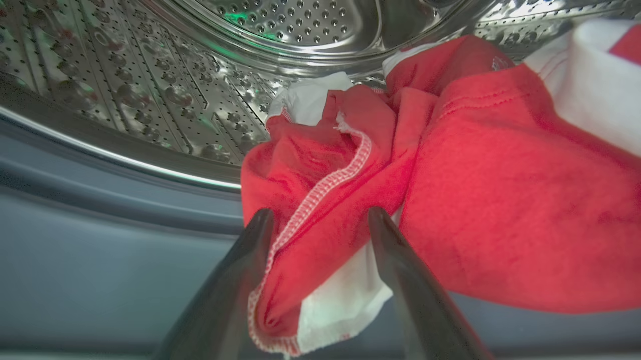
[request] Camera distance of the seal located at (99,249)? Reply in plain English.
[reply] Looking through the camera, the seal located at (99,249) is about 10.8 centimeters away.
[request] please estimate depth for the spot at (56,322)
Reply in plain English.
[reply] From the lens, the spot at (56,322) is about 8.5 centimeters away.
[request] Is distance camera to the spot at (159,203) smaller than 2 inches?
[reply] No.
